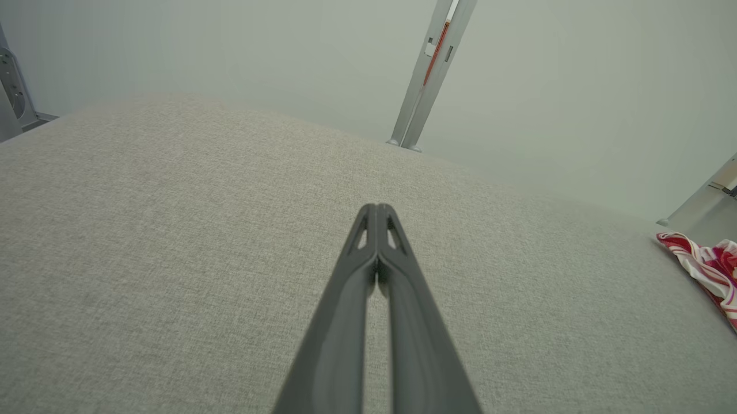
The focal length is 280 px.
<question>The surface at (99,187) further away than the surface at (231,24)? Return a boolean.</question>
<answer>false</answer>
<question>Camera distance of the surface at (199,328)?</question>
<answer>roughly 0.163 m</answer>
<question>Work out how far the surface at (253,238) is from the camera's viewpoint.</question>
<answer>roughly 0.219 m</answer>
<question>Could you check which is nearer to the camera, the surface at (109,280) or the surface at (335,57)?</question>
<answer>the surface at (109,280)</answer>
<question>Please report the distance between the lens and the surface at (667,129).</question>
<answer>roughly 0.726 m</answer>
